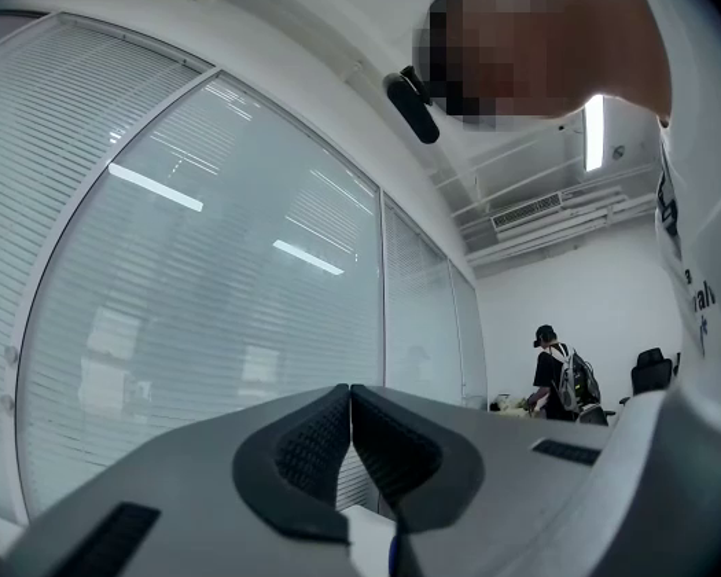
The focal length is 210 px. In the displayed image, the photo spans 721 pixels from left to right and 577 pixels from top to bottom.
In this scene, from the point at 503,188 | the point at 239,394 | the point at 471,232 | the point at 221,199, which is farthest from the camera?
the point at 471,232

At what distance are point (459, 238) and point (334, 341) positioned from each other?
8.314 feet

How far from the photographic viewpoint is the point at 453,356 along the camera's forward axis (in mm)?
1458

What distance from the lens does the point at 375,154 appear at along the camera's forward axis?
1.30 metres

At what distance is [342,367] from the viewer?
2.215ft

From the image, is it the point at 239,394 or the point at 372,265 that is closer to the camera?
the point at 239,394

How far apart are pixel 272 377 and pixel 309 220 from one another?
0.54 meters

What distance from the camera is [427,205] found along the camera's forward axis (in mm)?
1859

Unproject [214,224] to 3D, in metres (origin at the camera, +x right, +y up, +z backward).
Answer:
(-0.382, 0.170, -0.460)

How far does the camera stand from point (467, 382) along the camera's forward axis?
162.0 centimetres

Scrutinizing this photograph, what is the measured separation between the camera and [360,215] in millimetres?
975

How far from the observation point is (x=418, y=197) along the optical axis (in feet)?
5.66

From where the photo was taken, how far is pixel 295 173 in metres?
0.72

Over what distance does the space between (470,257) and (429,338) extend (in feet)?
6.34

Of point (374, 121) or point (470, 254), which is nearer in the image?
point (374, 121)

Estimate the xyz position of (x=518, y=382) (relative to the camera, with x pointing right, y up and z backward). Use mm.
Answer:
(1913, -1128, -2069)

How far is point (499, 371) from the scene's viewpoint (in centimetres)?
222.4

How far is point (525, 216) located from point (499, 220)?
0.30 meters

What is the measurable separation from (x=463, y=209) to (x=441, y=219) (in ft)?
2.00

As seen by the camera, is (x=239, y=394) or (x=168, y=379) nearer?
(x=168, y=379)

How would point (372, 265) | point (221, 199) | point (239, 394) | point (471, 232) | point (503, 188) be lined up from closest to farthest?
point (239, 394)
point (221, 199)
point (372, 265)
point (503, 188)
point (471, 232)

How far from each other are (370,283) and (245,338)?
22.10 inches

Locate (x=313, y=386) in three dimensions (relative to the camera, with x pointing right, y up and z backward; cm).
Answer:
(-13.7, -29.5, -57.7)
